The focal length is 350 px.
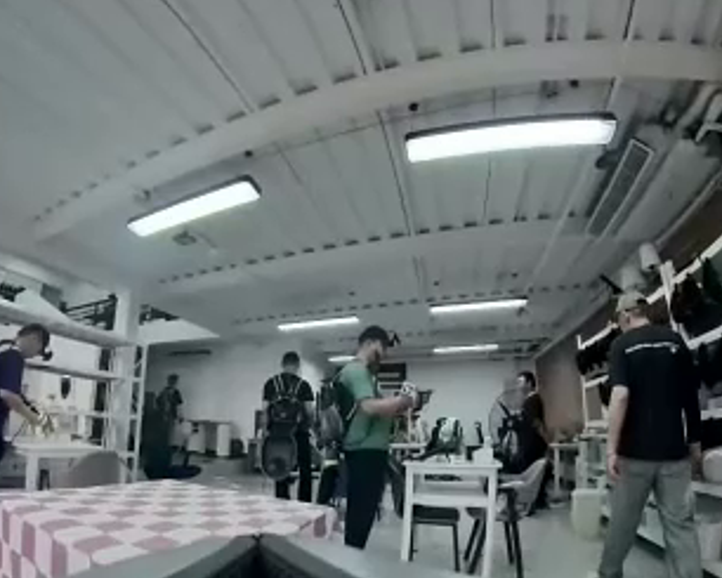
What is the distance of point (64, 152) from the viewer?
2074 mm

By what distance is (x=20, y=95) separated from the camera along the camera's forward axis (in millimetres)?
1521

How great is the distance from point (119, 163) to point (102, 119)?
487 mm

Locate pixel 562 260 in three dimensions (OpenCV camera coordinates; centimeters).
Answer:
(251.7, -40.9, 450.8)

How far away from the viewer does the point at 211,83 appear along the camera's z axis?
1924mm

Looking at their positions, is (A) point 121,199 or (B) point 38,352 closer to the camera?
(B) point 38,352

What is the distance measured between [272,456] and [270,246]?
2.233 meters

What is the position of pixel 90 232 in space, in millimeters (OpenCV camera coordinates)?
(-2736, -723, 3070)

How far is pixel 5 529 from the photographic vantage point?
420mm

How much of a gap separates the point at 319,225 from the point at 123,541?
3315 mm

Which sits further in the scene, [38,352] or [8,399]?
[38,352]

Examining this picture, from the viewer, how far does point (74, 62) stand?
150.1 centimetres

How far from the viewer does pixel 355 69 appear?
201.9 cm

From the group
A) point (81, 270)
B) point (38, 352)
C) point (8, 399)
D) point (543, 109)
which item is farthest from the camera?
point (81, 270)

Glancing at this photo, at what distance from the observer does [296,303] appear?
18.203ft

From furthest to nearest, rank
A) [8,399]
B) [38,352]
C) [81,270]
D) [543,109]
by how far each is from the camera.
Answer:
[81,270]
[543,109]
[38,352]
[8,399]

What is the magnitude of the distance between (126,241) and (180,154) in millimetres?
1724

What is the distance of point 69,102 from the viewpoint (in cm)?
172.3

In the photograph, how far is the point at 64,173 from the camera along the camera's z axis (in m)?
2.260

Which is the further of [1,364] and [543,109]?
[543,109]

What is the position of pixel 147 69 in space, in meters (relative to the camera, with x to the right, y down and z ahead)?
(-1.115, -1.335, 1.717)

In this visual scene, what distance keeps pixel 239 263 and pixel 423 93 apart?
9.671ft

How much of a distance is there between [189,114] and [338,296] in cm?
357.9
